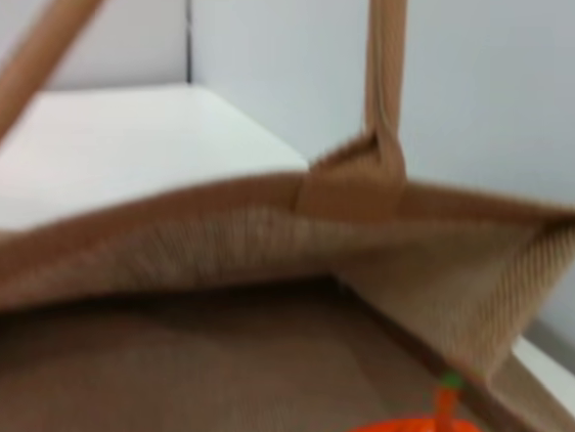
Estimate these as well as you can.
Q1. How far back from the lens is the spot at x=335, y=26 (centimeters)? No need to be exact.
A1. ~56 centimetres

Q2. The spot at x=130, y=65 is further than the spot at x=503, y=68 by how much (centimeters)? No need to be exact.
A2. ~42 centimetres

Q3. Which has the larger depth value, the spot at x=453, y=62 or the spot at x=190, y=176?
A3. the spot at x=190, y=176

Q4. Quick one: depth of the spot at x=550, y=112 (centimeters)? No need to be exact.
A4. ~39 centimetres

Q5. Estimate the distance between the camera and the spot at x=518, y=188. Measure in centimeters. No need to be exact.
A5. ~42 centimetres

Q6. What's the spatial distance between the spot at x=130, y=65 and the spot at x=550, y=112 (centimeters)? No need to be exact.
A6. ~59 centimetres

